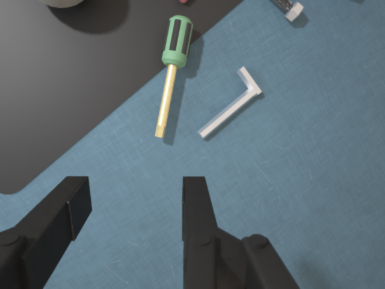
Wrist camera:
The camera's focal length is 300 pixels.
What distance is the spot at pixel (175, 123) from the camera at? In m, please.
The depth of the spot at pixel (175, 123) is 0.270 m.
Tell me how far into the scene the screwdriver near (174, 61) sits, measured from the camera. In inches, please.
From the viewpoint of this photo, the screwdriver near (174, 61) is 9.7 in away.
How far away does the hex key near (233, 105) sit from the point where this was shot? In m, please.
Looking through the camera, the hex key near (233, 105) is about 0.273 m away.
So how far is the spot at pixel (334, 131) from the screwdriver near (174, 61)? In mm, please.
Taking depth into account, the spot at pixel (334, 131) and the screwdriver near (174, 61) are 182 mm apart.
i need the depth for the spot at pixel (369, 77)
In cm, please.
The depth of the spot at pixel (369, 77) is 31.2 cm.
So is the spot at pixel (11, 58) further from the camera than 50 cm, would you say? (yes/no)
no
